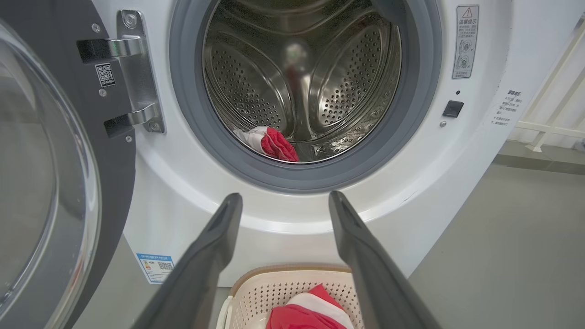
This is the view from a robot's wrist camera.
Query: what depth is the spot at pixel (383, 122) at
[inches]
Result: Its depth is about 13.0 in.
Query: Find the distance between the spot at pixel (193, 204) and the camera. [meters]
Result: About 0.343 m.
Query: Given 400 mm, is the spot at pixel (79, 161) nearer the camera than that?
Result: yep
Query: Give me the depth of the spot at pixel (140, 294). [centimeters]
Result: The spot at pixel (140, 294) sits about 46.4 cm away.
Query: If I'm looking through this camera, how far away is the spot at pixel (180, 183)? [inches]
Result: 13.1 in or so.
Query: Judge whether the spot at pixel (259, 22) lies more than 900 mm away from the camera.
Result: nope
